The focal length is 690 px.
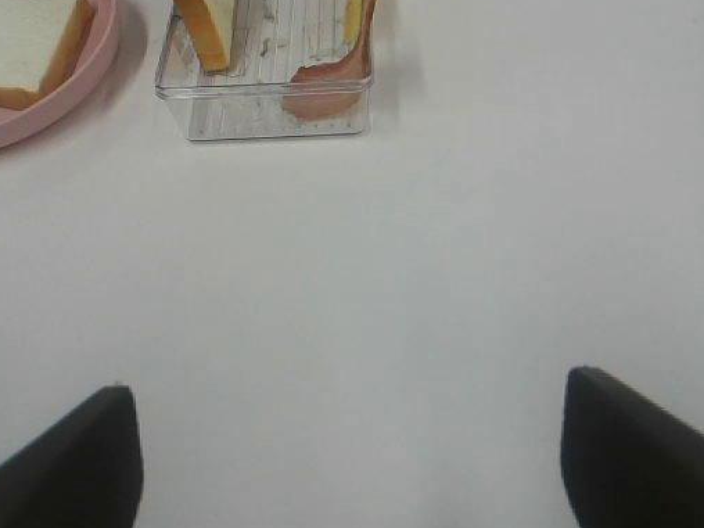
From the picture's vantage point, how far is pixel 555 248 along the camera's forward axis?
1.277ft

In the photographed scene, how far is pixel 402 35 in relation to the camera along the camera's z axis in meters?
0.497

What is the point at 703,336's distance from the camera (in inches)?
14.01

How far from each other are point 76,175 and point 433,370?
0.844ft

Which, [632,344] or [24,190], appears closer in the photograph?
[632,344]

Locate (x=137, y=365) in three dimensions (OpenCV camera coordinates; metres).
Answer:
(-0.112, 0.053, 0.362)

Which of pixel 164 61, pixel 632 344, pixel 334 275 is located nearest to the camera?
pixel 632 344

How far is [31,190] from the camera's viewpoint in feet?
1.423

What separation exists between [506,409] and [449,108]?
0.207 meters

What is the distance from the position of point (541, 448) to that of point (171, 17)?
0.343m

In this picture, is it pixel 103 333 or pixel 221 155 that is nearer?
pixel 103 333

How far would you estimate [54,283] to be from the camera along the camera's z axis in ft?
1.292

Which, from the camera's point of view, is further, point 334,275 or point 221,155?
point 221,155

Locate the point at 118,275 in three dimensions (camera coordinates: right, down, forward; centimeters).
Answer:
(-13.3, 0.6, 39.5)

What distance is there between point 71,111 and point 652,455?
46.3 centimetres

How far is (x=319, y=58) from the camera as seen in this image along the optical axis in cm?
48.9

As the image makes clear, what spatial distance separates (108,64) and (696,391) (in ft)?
1.359

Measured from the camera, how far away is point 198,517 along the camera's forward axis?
320 mm

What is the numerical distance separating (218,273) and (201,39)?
172 mm

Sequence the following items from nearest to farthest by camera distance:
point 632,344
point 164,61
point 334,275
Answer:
1. point 632,344
2. point 334,275
3. point 164,61

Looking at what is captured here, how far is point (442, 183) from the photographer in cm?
41.9

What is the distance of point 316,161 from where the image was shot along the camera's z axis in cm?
43.5

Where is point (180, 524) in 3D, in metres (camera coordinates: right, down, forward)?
(-0.078, 0.118, 0.319)
